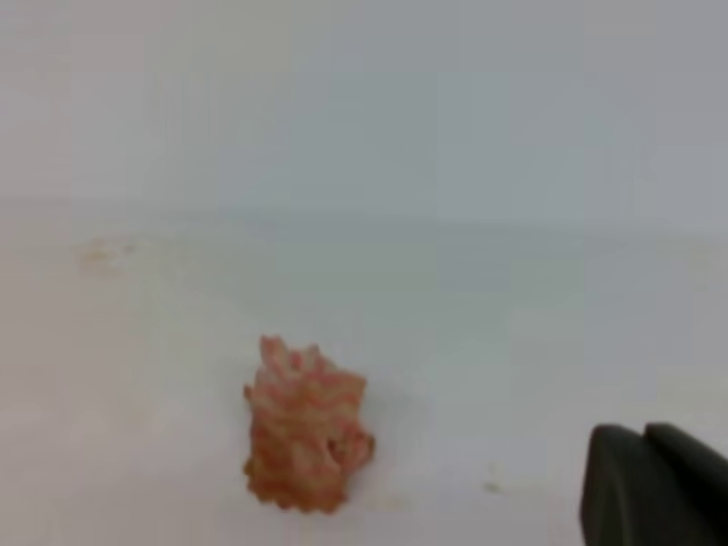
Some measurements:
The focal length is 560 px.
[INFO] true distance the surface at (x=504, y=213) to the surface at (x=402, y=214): 10 cm
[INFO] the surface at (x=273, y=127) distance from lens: 57 cm
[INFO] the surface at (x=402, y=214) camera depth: 59 cm
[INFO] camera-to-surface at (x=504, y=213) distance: 58 cm
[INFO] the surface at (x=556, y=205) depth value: 58 cm
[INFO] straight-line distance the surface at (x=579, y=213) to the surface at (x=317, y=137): 28 cm
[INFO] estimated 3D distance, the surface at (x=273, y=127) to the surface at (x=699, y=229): 44 cm
